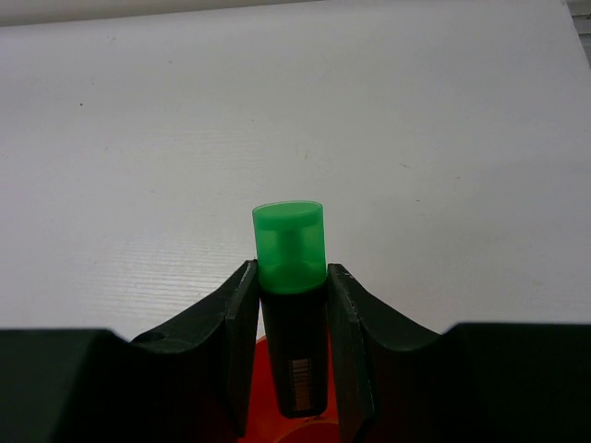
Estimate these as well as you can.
> What's nearer the camera in this picture, point (121, 65) or point (61, 285)?
[A] point (121, 65)
[B] point (61, 285)
B
> What's nearer the camera in this picture, point (249, 89) or point (403, 233)?
[A] point (403, 233)
[B] point (249, 89)
A
> What's nearer the camera in this picture, point (375, 30) or point (486, 331)?
[A] point (486, 331)
[B] point (375, 30)
A
> Let me know the depth of point (171, 198).
[A] 34.1 cm
[B] 104.4 cm
[C] 182.8 cm
[D] 59.6 cm
A
> Estimate the true distance between point (249, 89) and point (486, 331).
[A] 39.0 cm
[B] 75.8 cm
A
